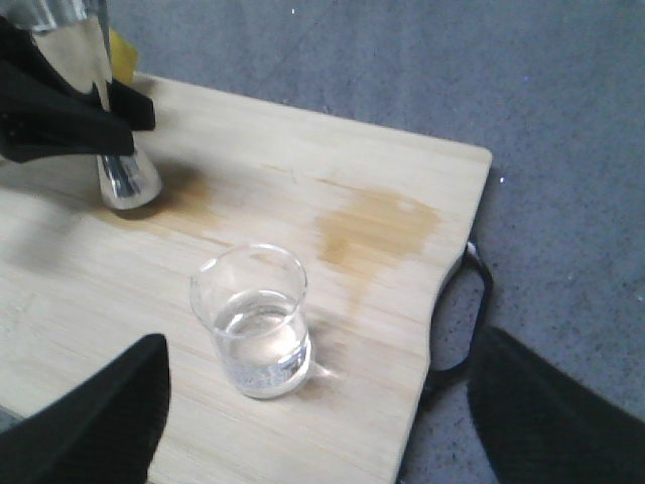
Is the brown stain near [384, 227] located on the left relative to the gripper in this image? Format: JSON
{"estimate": false}
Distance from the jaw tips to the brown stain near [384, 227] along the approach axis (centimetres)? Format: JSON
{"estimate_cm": 19.2}
